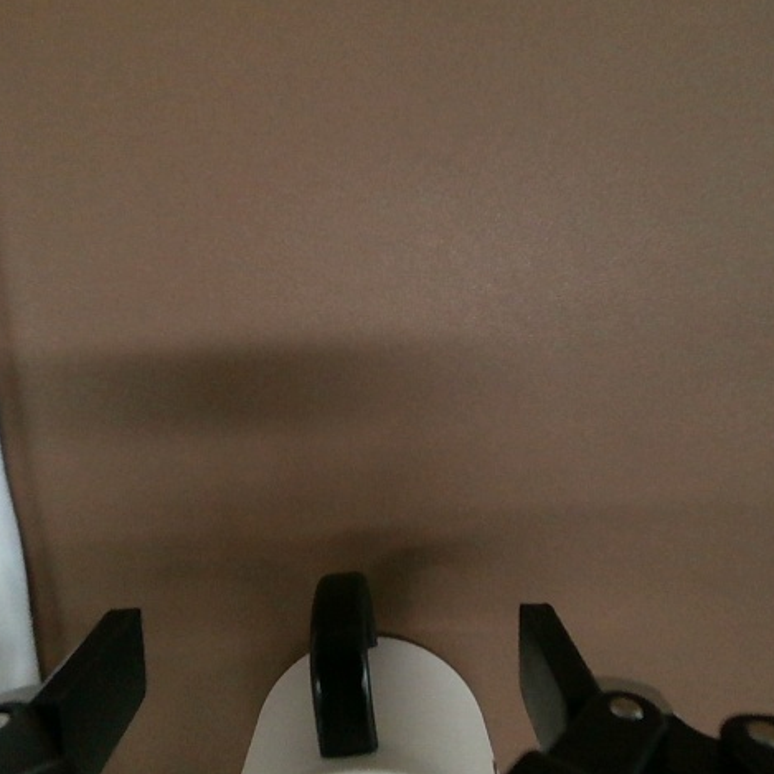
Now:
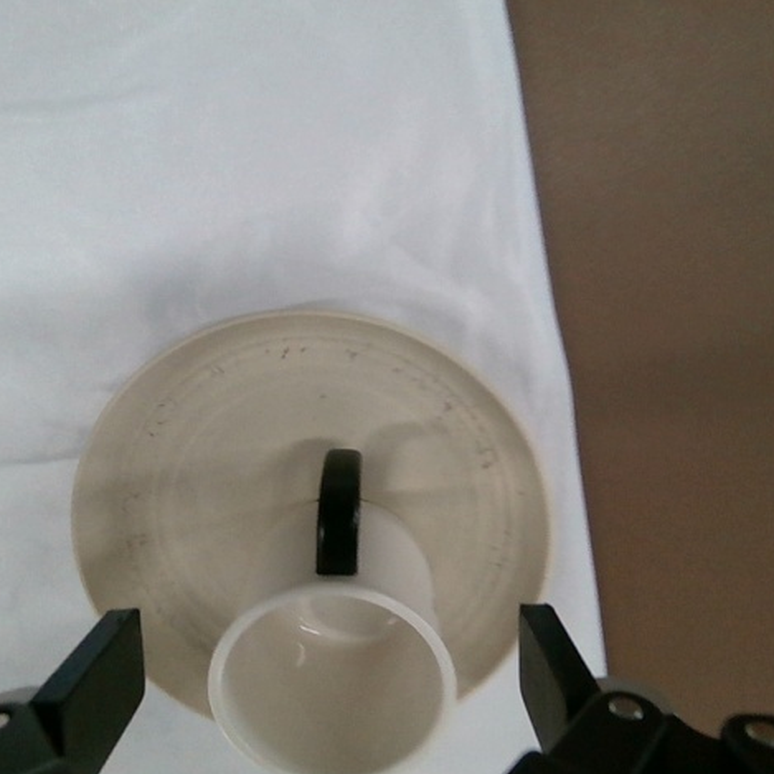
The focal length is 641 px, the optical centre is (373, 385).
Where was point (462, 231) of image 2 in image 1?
out of view
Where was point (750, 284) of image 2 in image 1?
[237, 508]
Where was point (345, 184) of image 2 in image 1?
out of view
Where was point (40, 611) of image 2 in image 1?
out of view
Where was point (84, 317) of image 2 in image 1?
out of view
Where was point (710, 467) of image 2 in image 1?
[198, 729]
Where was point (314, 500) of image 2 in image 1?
out of view
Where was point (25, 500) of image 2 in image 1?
out of view
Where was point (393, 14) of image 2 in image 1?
out of view
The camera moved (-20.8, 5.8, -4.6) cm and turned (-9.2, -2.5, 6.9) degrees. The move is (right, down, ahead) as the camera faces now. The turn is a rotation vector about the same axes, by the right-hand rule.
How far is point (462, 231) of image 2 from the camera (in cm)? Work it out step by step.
Match in image 1: out of view, so can't triangulate
Depth by eye ≈ 28.4 cm
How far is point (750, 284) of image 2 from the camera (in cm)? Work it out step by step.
Match in image 1: (237, 508)
Lens distortion: small
Without the rotation = (237, 508) rotated by (9.2, 2.5, -6.9) degrees = (277, 417)
Parallax in x = 277 − 750 = -473 px
Pixels from centre = 277 − 373 = -96 px
Depth = (focal length × move right − pixels from centre × move ahead) ÷ parallax = (641 × (-20.8) − (-96) × (-4.6)) ÷ (-473) = (-13332.8 − 441.6) ÷ (-473) = -13774.4 ÷ (-473) = 29.1 cm
